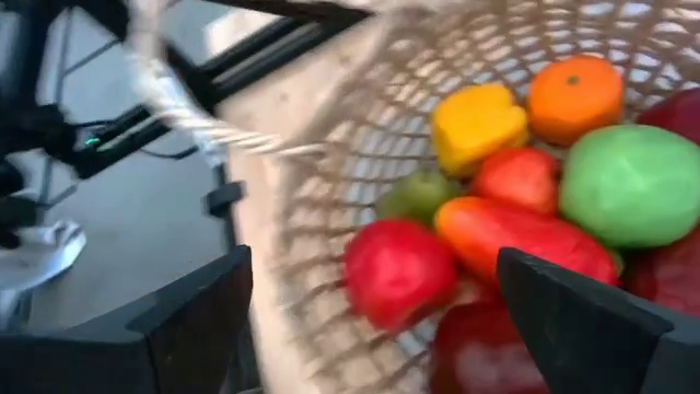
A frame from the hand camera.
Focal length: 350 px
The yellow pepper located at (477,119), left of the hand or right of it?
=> Pretty sure it's right.
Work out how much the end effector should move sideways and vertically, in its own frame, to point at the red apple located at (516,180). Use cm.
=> The gripper should go 11.4 centimetres to the right and 2.2 centimetres down.
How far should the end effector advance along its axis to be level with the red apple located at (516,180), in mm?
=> Something like 152 millimetres.
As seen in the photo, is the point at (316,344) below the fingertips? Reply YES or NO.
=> YES.
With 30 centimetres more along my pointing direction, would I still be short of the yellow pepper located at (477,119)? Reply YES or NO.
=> NO
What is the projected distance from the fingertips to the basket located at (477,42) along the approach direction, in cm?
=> About 22.0 centimetres, forward only.
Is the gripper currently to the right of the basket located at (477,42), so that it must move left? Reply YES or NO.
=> NO
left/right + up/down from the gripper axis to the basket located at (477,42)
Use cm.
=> The in-plane displacement from the gripper axis to the basket located at (477,42) amounts to 9.6 centimetres to the right and 7.5 centimetres up.
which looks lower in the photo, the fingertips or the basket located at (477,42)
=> The fingertips are lower in the photo.
